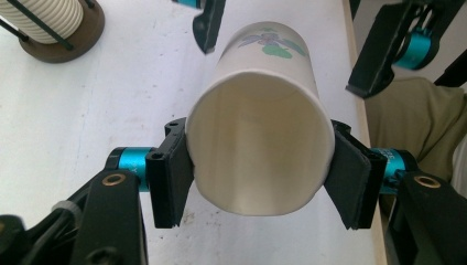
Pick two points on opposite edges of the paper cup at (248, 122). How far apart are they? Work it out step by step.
Physical size ≈ 4.9 cm
Edge pixels: (187, 136), (322, 107)
Apparent size = sqrt((322 - 187)^2 + (136 - 107)^2) = 138 px
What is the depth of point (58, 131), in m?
0.27
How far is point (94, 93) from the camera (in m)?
0.28
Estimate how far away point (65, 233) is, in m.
0.06
